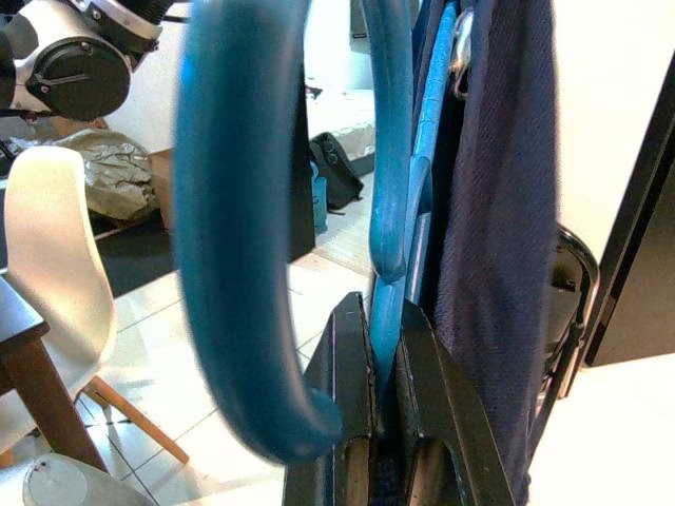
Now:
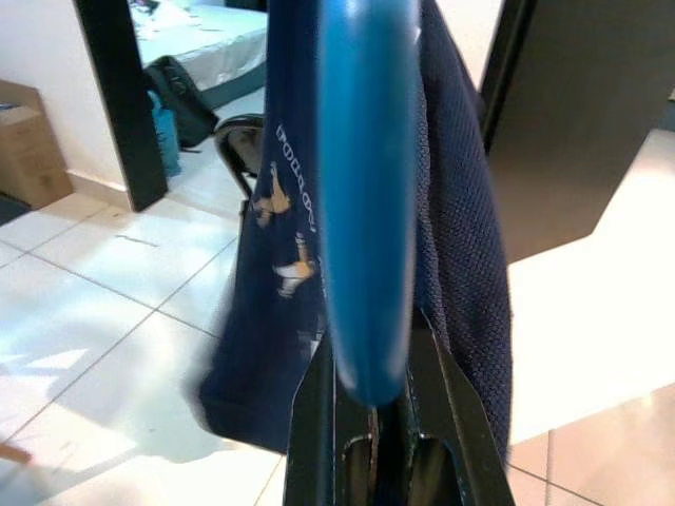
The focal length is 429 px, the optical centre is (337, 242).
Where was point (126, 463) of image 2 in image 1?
[259, 484]
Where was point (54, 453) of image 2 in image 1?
[205, 461]
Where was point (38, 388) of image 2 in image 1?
[198, 402]
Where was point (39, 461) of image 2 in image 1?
[194, 464]
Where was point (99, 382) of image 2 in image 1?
hidden
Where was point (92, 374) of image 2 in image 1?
hidden
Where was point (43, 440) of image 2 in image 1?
[198, 447]
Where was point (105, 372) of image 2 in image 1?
hidden
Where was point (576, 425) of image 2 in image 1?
out of view
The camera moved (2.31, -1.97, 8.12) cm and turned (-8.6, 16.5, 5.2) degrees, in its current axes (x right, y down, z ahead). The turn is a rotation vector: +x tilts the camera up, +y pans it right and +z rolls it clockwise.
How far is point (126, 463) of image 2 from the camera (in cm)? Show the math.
Same point in image 1: (259, 484)
Lens distortion: small
With the camera's turn undone = (259, 484) rotated by (8.6, -16.5, -5.2) degrees = (153, 434)
Parallax in y = 434 − 463 = -29 px
Pixels from centre = 434 − 242 = 192 px
Depth = (focal length × move down − pixels from centre × move ahead) ÷ parallax = (429 × (-1.97) − 192 × 8.12) ÷ (-29) = (-845.13 − 1559.04) ÷ (-29) = -2404.17 ÷ (-29) = 82.9 cm
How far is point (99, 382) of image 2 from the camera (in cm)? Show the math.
Same point in image 1: hidden, so can't triangulate
Depth ≈ 96.8 cm
